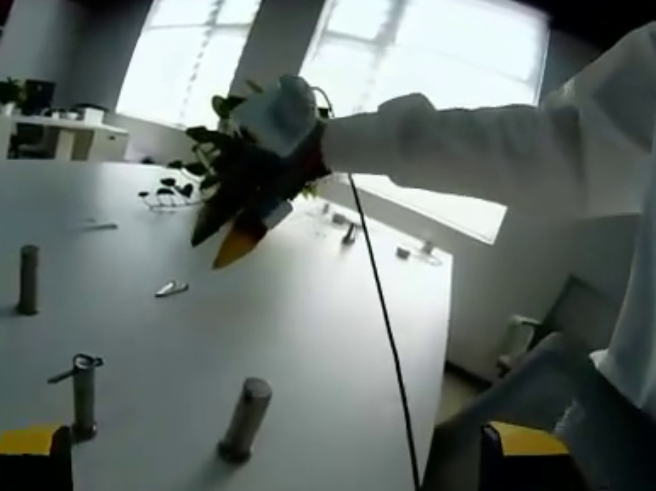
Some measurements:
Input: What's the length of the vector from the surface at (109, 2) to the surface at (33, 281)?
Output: 5544 mm
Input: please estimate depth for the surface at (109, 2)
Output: 3545 mm
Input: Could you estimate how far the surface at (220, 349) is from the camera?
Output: 341 mm
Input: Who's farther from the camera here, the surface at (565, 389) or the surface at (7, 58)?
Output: The surface at (7, 58)
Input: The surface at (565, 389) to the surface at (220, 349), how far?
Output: 339 mm
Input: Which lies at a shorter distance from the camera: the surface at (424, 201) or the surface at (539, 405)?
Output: The surface at (539, 405)
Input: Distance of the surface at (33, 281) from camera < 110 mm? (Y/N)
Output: N
